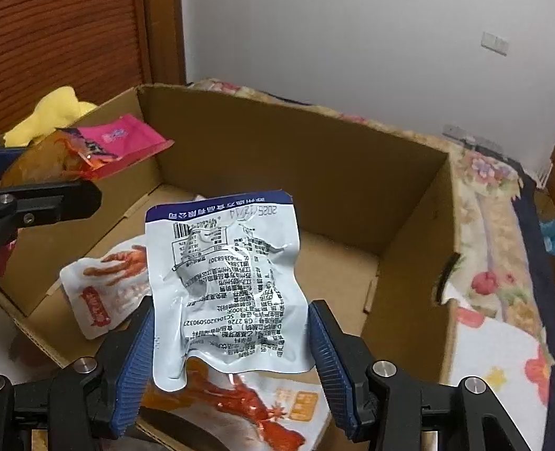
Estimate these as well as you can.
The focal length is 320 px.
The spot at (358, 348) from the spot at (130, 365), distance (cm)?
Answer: 7cm
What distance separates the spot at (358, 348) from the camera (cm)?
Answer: 9cm
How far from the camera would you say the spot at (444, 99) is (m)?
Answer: 1.64m
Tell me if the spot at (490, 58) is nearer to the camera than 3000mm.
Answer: yes
